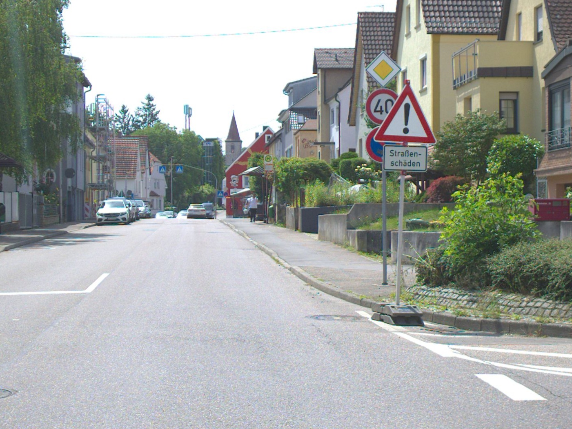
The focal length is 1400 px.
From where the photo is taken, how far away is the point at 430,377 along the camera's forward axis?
38.0 ft

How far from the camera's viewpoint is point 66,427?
9.03 metres

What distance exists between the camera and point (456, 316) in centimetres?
1738

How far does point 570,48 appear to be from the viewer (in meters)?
41.7

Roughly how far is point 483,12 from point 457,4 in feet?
3.80

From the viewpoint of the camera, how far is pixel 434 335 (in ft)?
51.3

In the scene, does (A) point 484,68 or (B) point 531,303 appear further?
(A) point 484,68

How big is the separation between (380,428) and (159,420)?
1.47 m

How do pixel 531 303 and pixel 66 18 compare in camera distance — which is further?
pixel 66 18

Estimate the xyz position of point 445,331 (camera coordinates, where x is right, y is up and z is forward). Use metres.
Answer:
(1.88, -1.37, 16.55)

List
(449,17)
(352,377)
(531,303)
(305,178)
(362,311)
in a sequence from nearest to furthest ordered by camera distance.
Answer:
(352,377) < (531,303) < (362,311) < (449,17) < (305,178)

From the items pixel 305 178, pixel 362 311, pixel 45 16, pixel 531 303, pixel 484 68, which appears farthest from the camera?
pixel 305 178

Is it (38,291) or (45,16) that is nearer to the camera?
(38,291)

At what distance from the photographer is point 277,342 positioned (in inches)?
573

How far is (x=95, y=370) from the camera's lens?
11877 millimetres

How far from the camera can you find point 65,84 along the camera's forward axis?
52165 mm

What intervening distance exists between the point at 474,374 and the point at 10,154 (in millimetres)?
41188

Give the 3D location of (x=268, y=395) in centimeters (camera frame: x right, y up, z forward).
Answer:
(-13, -136, 1060)

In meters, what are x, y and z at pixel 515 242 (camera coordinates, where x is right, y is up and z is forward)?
(2.96, -0.36, 18.09)

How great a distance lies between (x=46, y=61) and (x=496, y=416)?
4456 cm

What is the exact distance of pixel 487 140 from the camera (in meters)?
43.6

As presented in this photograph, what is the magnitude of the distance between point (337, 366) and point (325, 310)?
6.52 metres

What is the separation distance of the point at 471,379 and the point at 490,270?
6.62 metres
